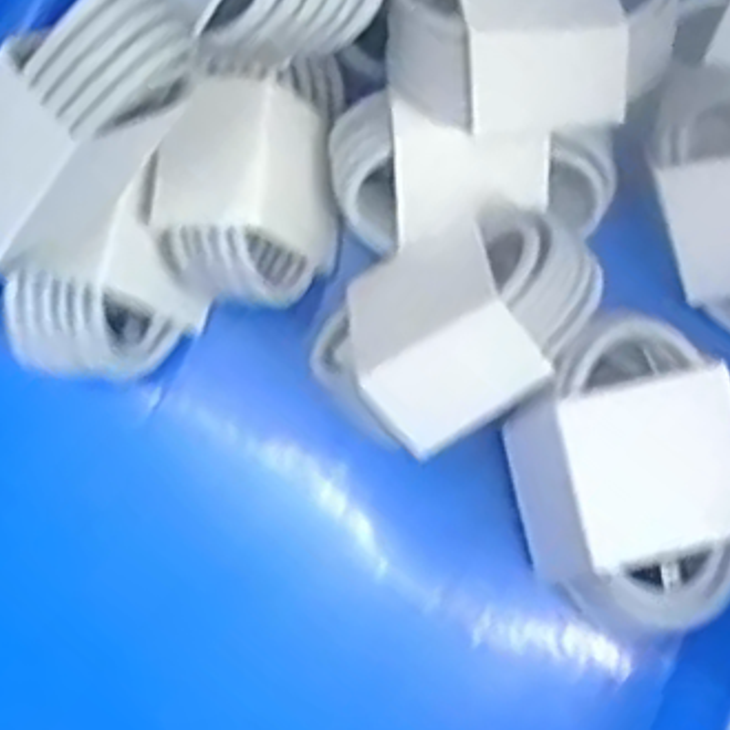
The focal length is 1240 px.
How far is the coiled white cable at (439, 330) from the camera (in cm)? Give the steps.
Edge pixels: (336, 403), (593, 253)
Actual size ≈ 6.5 cm
Size in pixels = √((593 - 336)² + (403 - 253)²) = 298 px
Distance from the camera = focal length · actual size / size in pixels = 1240 · 6.5 / 298 = 27.0 cm
